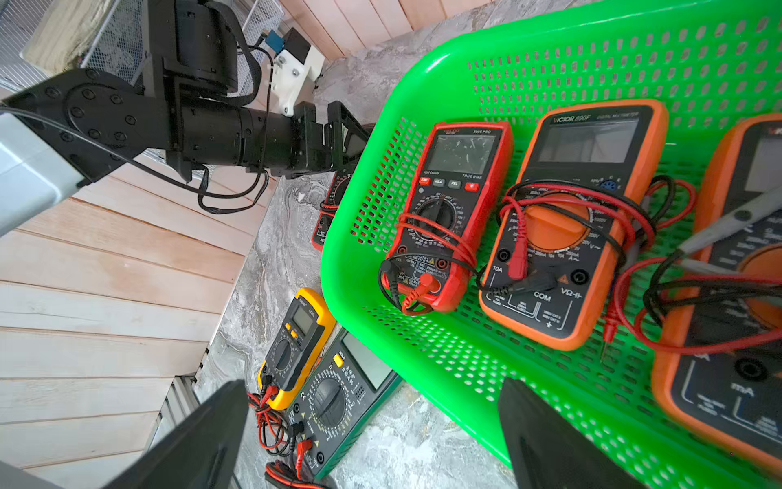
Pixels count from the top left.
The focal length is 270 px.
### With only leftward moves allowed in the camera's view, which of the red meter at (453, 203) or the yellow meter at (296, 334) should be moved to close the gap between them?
the red meter

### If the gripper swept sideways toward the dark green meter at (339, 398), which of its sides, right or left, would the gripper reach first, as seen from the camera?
right

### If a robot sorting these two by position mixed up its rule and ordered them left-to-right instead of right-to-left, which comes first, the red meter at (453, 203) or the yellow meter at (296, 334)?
the yellow meter

